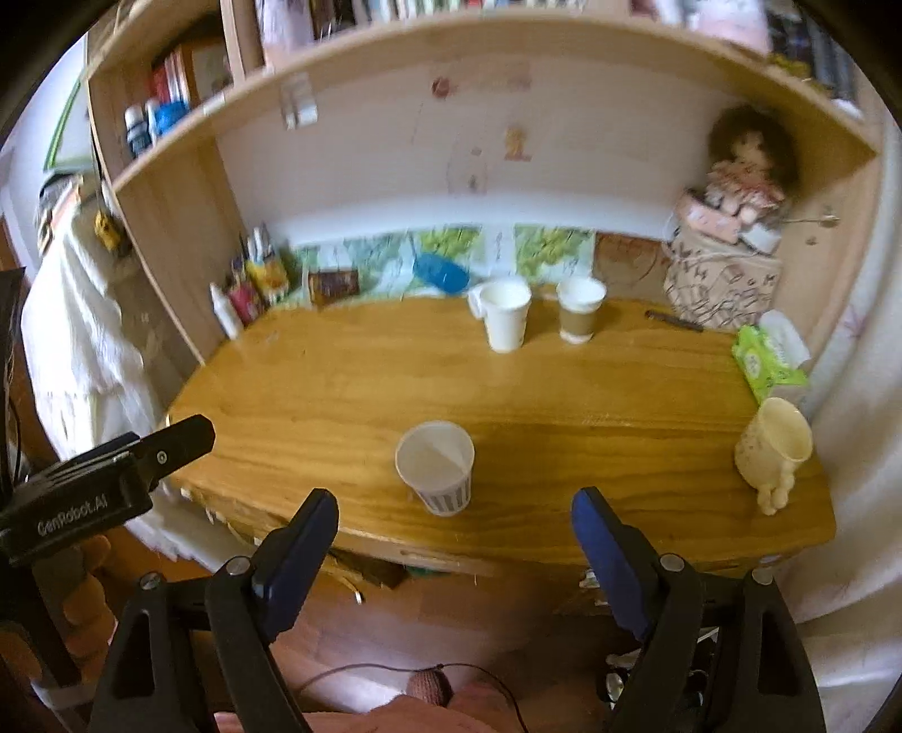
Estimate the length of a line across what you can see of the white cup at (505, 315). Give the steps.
Actual size ≈ 10.5 cm
Endpoints: (493, 280), (517, 348)
Apparent size = √((517 − 493)² + (348 − 280)²) = 72 px
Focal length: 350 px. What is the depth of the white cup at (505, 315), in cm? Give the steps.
Depth = focal length × actual size ÷ apparent size = 350 × 10.5 ÷ 72 = 51.0 cm
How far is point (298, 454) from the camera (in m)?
0.428
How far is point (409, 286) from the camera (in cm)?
66.8
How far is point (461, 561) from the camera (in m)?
0.350
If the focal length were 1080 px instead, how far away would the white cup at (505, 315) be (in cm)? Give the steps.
Depth = focal length × actual size ÷ apparent size = 1080 × 10.5 ÷ 72 = 157.5 cm
